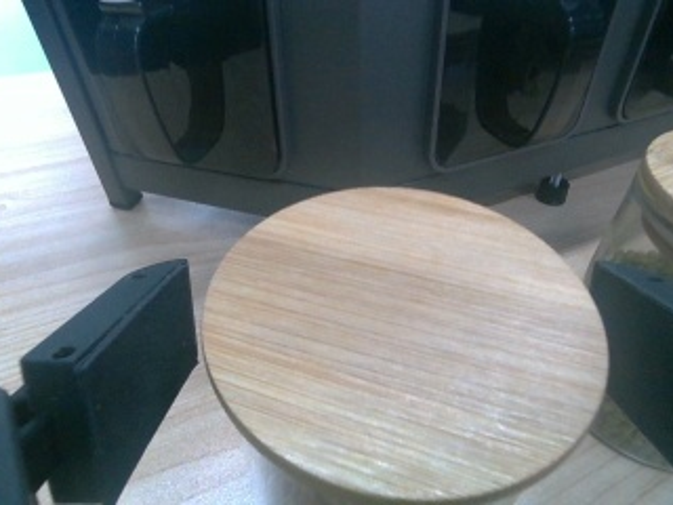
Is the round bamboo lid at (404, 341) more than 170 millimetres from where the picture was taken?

No.

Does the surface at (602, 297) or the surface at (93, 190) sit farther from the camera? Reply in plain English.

The surface at (93, 190) sits farther back.

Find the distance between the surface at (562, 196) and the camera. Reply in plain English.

Maybe 241 millimetres.

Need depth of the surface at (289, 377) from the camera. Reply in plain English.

67 millimetres, roughly.

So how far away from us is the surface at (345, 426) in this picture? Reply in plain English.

I'd say 61 millimetres.

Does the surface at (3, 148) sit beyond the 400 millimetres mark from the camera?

No.

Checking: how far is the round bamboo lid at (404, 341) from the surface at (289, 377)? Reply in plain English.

19 millimetres

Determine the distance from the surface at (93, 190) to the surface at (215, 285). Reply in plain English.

About 211 millimetres apart.

